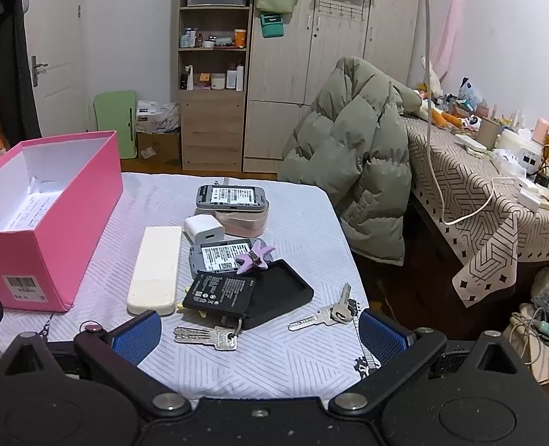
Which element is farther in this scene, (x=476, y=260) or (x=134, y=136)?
(x=134, y=136)

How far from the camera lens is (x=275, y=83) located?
6.195 ft

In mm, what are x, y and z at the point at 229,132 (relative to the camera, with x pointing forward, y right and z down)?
(2064, -305, -633)

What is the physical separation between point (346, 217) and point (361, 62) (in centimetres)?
53.4

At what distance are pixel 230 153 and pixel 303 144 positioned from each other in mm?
1126

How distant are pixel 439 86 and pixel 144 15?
2.036 meters

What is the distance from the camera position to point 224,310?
0.876 feet

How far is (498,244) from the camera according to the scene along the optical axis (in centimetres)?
49.6

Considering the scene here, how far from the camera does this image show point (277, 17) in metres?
1.616

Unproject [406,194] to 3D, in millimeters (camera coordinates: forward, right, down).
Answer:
(943, 433, -99)

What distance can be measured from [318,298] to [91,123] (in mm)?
2543

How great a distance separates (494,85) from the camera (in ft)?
3.689

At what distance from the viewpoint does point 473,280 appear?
53.9 centimetres

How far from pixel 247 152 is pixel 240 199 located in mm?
1806

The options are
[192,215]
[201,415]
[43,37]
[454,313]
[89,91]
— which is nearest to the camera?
[201,415]

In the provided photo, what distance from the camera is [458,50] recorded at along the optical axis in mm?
1341

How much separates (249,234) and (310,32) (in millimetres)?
1814

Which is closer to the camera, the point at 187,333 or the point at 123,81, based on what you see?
the point at 187,333

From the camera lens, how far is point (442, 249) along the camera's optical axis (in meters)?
0.755

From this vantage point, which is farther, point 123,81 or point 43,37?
point 123,81

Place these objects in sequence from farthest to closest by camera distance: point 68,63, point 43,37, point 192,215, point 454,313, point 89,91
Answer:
point 89,91 → point 68,63 → point 43,37 → point 454,313 → point 192,215

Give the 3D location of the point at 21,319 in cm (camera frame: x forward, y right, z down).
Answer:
(23.7, -27.2, 10.0)

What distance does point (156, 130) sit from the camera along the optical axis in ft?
6.889
